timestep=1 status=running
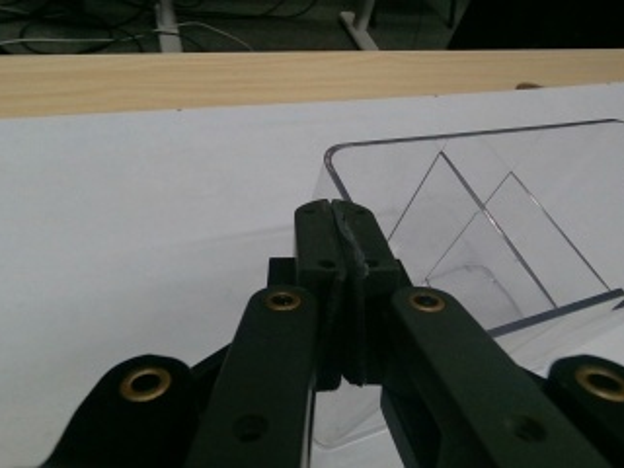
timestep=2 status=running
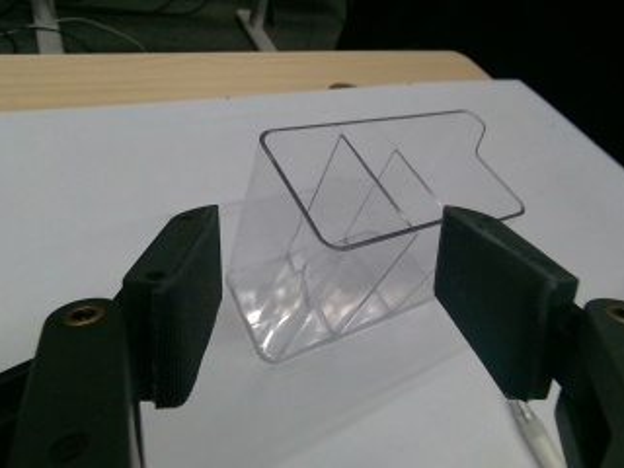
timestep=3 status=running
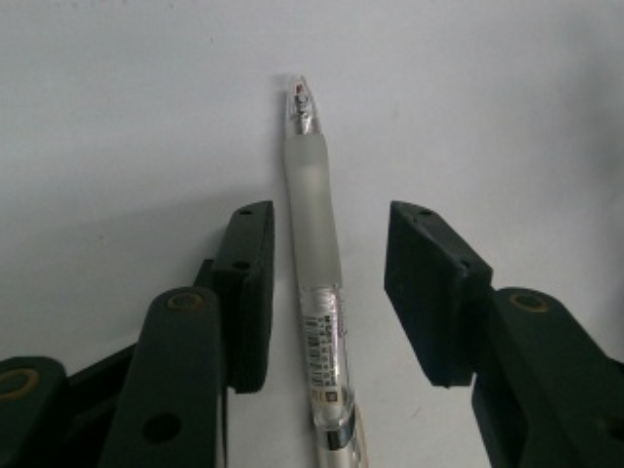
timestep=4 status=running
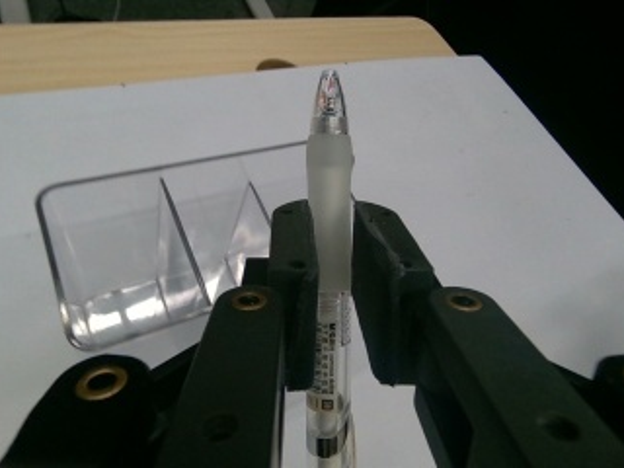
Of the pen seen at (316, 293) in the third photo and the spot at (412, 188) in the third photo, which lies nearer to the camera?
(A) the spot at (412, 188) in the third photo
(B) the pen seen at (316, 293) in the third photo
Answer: B
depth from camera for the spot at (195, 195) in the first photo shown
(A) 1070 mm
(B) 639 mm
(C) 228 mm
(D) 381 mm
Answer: C
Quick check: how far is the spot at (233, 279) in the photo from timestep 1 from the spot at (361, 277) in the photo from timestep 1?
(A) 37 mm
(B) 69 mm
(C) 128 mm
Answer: C
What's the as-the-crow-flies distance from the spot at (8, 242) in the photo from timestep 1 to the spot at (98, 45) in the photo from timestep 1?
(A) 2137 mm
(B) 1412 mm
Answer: B
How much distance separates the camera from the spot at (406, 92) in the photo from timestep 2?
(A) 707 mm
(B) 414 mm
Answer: B
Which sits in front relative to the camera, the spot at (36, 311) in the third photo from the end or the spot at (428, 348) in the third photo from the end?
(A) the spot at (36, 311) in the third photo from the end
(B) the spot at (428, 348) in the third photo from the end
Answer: A
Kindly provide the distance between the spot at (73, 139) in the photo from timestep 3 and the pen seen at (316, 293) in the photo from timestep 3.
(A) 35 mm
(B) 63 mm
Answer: B
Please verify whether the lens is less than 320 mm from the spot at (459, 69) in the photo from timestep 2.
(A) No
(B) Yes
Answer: A
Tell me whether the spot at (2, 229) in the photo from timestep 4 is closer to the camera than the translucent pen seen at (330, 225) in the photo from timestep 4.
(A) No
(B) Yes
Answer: A
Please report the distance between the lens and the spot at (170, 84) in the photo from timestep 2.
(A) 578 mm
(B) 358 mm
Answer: B
